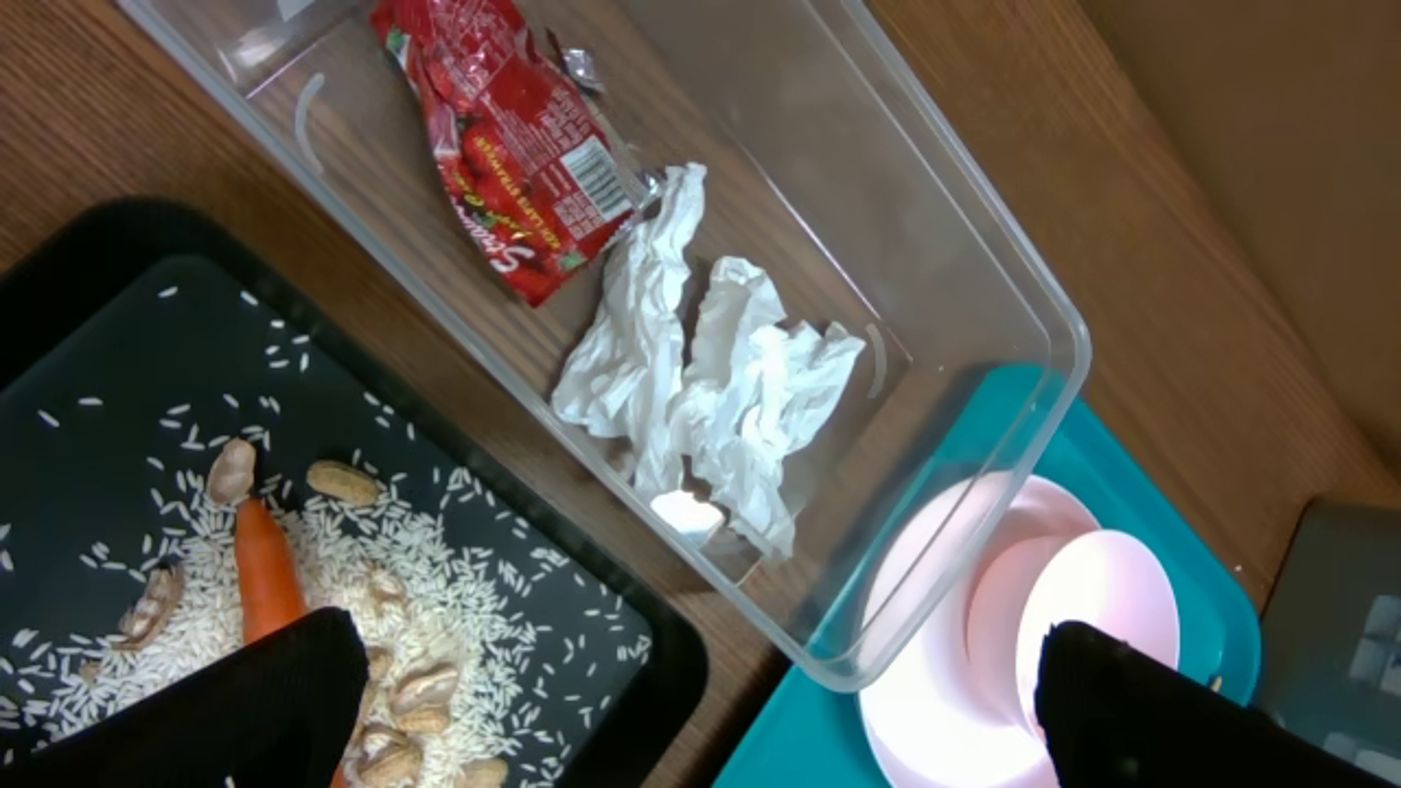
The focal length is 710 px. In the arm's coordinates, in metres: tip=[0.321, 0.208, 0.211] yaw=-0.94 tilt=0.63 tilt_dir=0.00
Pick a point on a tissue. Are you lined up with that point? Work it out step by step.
Tissue: at (620, 381)
Where the gripper would land if lowered straight down: (493, 497)
Offset right in the picture ~ 0.048 m
Offset up in the picture ~ 0.048 m
Picture right, in the arm's axes = (cos(yaw), sin(yaw)) = (cos(-0.94), sin(-0.94)) = (0.590, -0.808)
Picture up, in the arm's axes = (-sin(yaw), cos(yaw)) = (0.808, 0.590)
Move = offset right * picture right + offset up * picture up = 0.048 * (0.590, -0.808) + 0.048 * (0.808, 0.590) = (0.067, -0.010) m
Target = tip + move = (0.321, 0.208) + (0.067, -0.010) = (0.388, 0.198) m
Length of the move = sqrt(0.067**2 + (-0.010)**2) = 0.068 m
Lined up (within 0.02 m)? 0.068 >= 0.02, so no
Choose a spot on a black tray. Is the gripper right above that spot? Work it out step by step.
Black tray: at (139, 248)
Where the gripper would land if lowered straight down: (493, 497)
Offset right in the picture ~ -0.124 m
Offset up in the picture ~ 0.092 m
Picture right, in the arm's axes = (cos(yaw), sin(yaw)) = (cos(-0.94), sin(-0.94)) = (0.590, -0.808)
Picture up, in the arm's axes = (-sin(yaw), cos(yaw)) = (0.808, 0.590)
Move = offset right * picture right + offset up * picture up = -0.124 * (0.590, -0.808) + 0.092 * (0.808, 0.590) = (0.001, 0.154) m
Target = tip + move = (0.321, 0.208) + (0.001, 0.154) = (0.322, 0.362) m
Length of the move = sqrt(0.001**2 + 0.154**2) = 0.154 m
Lined up (within 0.02 m)? 0.154 >= 0.02, so no
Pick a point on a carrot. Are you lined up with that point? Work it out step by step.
Carrot: at (270, 592)
Where the gripper would land if lowered straight down: (493, 497)
Offset right in the picture ~ -0.078 m
Offset up in the picture ~ -0.029 m
Picture right, in the arm's axes = (cos(yaw), sin(yaw)) = (cos(-0.94), sin(-0.94)) = (0.590, -0.808)
Picture up, in the arm's axes = (-sin(yaw), cos(yaw)) = (0.808, 0.590)
Move = offset right * picture right + offset up * picture up = -0.078 * (0.590, -0.808) + (-0.029) * (0.808, 0.590) = (-0.069, 0.046) m
Target = tip + move = (0.321, 0.208) + (-0.069, 0.046) = (0.252, 0.254) m
Length of the move = sqrt((-0.069)**2 + 0.046**2) = 0.083 m
Lined up (within 0.02 m)? 0.083 >= 0.02, so no
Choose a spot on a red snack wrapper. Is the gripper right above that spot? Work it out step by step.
Red snack wrapper: at (528, 167)
Where the gripper would land if lowered straight down: (493, 497)
Offset right in the picture ~ 0.007 m
Offset up in the picture ~ 0.132 m
Picture right, in the arm's axes = (cos(yaw), sin(yaw)) = (cos(-0.94), sin(-0.94)) = (0.590, -0.808)
Picture up, in the arm's axes = (-sin(yaw), cos(yaw)) = (0.808, 0.590)
Move = offset right * picture right + offset up * picture up = 0.007 * (0.590, -0.808) + 0.132 * (0.808, 0.590) = (0.111, 0.072) m
Target = tip + move = (0.321, 0.208) + (0.111, 0.072) = (0.432, 0.280) m
Length of the move = sqrt(0.111**2 + 0.072**2) = 0.132 m
Lined up (within 0.02 m)? 0.132 >= 0.02, so no
